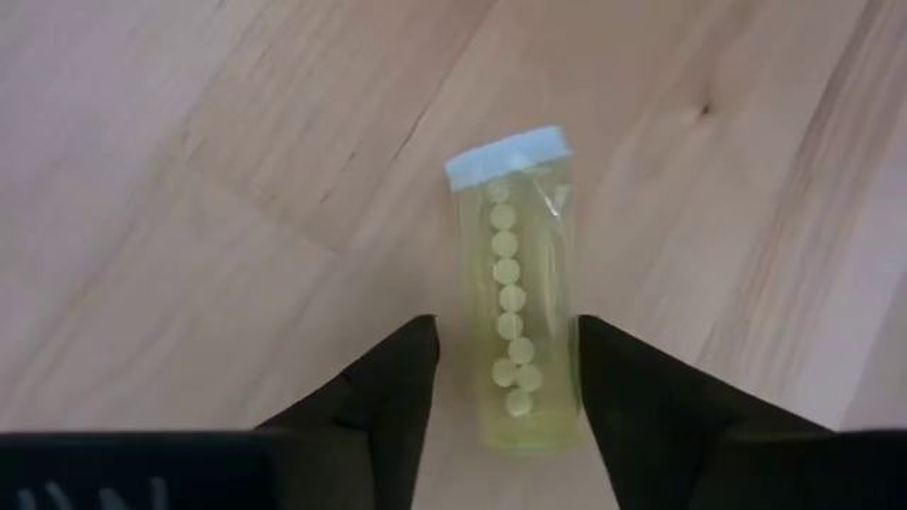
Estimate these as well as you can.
<question>sideways and vertical correction to aim the gripper at the yellow bottle at (519,296)?</question>
<answer>0 cm right, then 1 cm up</answer>
